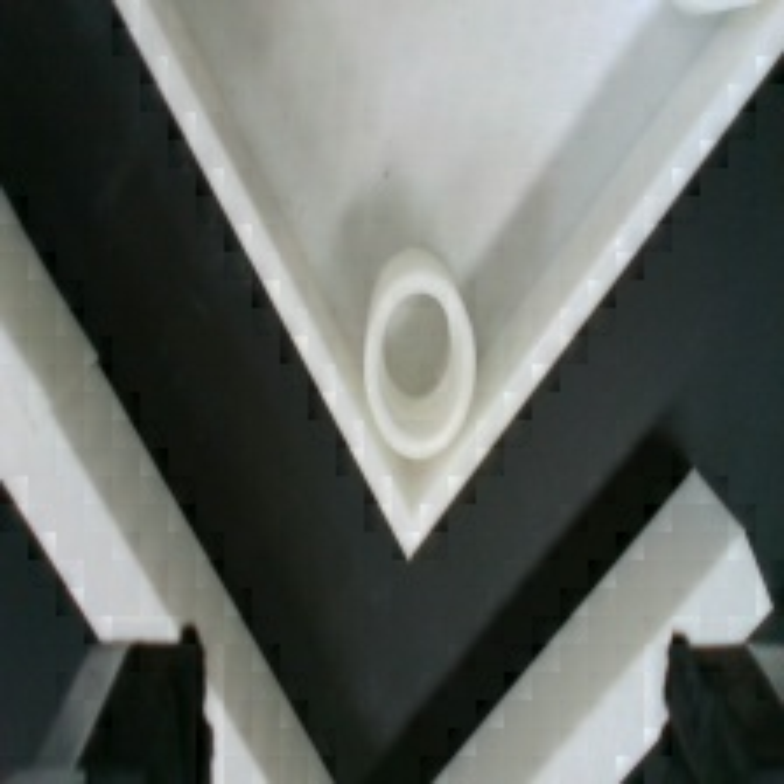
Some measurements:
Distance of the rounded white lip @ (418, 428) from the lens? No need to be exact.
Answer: about 20 centimeters
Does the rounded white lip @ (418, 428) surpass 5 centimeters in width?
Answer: nope
